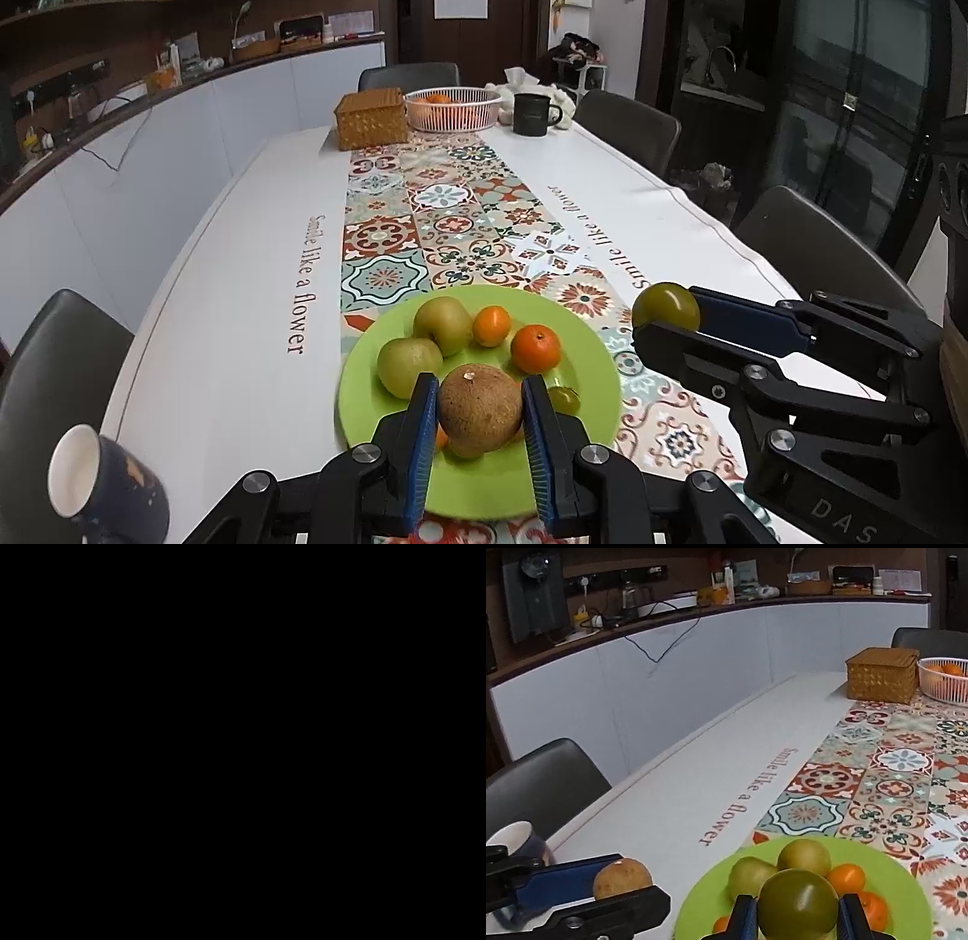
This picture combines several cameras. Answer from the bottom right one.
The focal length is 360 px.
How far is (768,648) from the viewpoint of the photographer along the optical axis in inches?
79.20

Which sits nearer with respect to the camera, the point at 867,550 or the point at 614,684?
the point at 614,684

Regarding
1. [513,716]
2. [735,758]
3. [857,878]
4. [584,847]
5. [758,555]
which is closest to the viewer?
[857,878]

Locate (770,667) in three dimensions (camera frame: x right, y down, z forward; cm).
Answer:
(23.6, -44.5, 205.9)

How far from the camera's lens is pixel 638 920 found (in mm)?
130

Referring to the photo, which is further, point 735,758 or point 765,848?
point 735,758

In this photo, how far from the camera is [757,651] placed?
1927 mm

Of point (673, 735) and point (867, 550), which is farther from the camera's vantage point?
point (867, 550)

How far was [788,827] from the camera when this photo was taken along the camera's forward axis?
16.62 inches

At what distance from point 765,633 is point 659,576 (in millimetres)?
677

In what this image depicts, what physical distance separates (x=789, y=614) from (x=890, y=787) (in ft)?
5.46

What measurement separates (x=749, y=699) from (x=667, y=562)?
4.480 ft

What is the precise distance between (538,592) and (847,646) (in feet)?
4.96

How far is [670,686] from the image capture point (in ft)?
4.63

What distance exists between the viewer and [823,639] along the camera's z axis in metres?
1.88

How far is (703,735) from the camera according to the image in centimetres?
76.7

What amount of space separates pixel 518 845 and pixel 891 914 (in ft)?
1.32

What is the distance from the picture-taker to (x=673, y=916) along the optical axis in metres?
0.32

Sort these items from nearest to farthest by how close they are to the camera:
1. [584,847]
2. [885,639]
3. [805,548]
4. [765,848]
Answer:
[765,848] < [584,847] < [885,639] < [805,548]

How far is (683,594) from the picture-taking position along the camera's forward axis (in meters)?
1.52

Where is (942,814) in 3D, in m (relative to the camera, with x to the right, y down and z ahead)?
(0.263, 0.080, 0.383)

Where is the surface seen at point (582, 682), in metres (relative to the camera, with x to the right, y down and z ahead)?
(-0.461, -0.206, 1.082)

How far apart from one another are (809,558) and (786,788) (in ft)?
6.38
